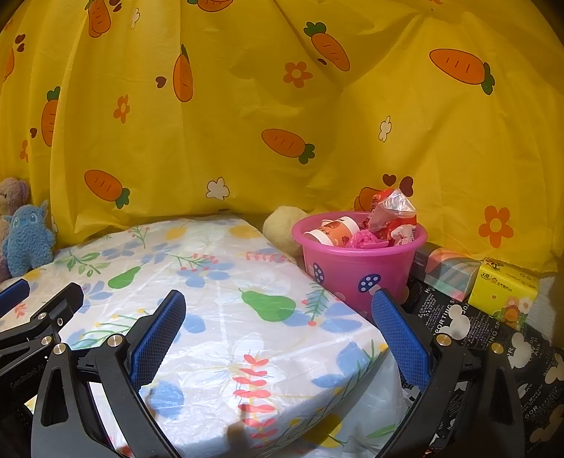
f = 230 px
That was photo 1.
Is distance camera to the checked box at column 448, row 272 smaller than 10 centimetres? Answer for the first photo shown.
no
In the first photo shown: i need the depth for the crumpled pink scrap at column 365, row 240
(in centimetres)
33.0 centimetres
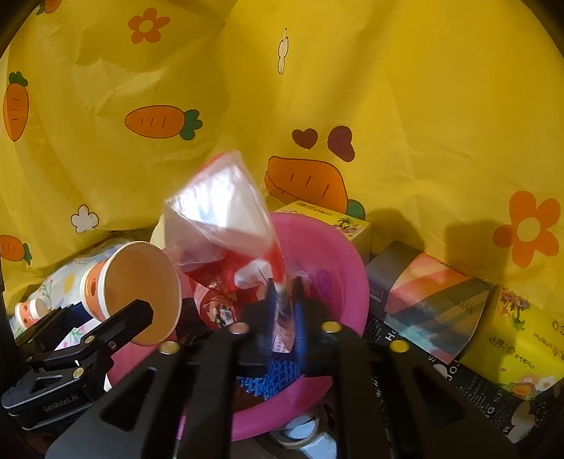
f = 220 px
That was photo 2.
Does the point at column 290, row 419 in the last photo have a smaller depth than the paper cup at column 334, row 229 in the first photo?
yes
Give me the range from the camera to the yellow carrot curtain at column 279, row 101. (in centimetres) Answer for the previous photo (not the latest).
59.7 centimetres
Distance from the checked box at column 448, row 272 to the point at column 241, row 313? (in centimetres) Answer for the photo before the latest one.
39.3 centimetres
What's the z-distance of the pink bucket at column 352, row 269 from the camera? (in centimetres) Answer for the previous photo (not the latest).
30.1 centimetres
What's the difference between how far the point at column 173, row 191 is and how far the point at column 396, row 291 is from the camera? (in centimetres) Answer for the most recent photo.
24.5 centimetres
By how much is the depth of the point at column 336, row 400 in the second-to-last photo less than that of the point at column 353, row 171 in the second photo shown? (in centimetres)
9.9 centimetres
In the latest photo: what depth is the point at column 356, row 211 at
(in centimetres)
31.2 centimetres
